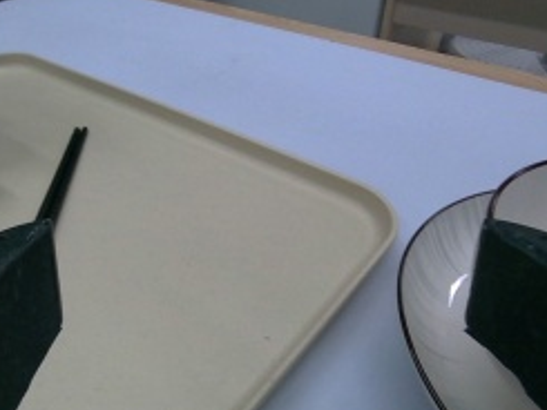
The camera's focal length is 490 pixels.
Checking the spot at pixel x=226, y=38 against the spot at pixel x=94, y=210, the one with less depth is the spot at pixel x=94, y=210.
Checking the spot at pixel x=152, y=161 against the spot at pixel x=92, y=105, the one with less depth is the spot at pixel x=152, y=161.
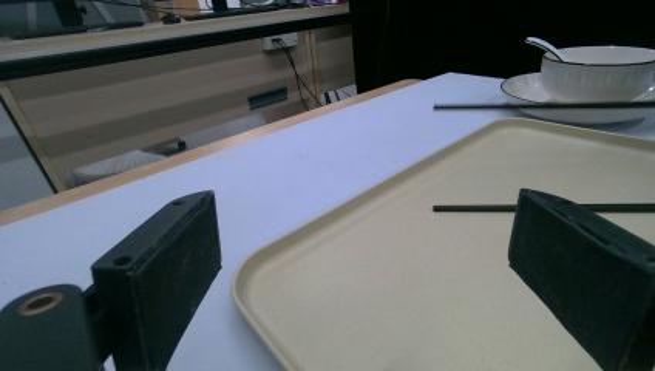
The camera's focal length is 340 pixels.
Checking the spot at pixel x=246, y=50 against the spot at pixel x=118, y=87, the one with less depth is the spot at pixel x=118, y=87.
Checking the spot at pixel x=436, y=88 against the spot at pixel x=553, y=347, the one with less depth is the spot at pixel x=553, y=347.
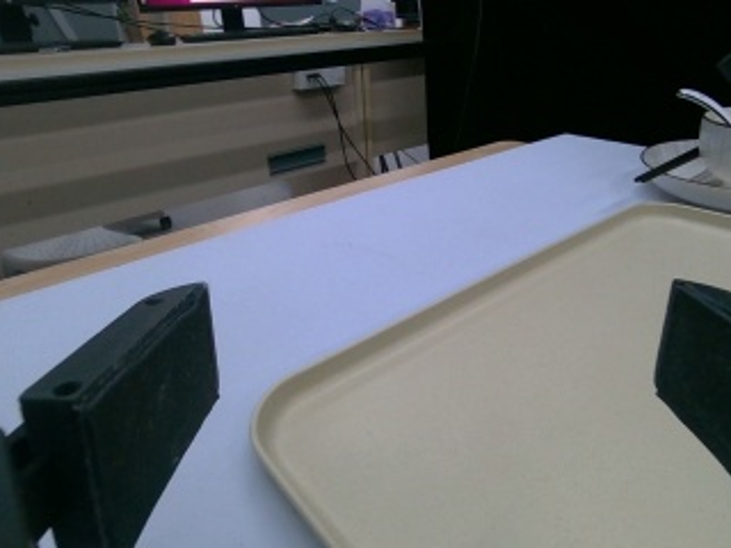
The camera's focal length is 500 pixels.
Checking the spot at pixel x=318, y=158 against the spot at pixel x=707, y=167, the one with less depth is the spot at pixel x=707, y=167.
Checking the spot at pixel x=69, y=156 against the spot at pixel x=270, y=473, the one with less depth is the spot at pixel x=270, y=473.
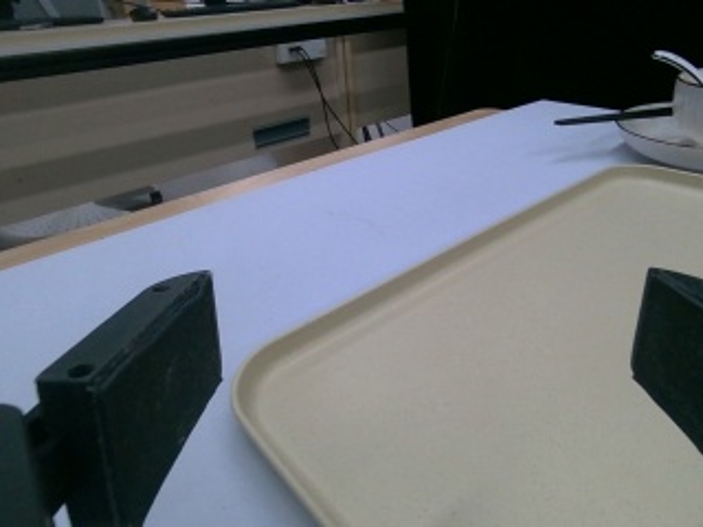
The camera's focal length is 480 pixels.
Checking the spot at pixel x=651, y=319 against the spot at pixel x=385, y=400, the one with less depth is the spot at pixel x=651, y=319.
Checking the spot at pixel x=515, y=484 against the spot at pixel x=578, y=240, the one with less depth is the spot at pixel x=515, y=484.
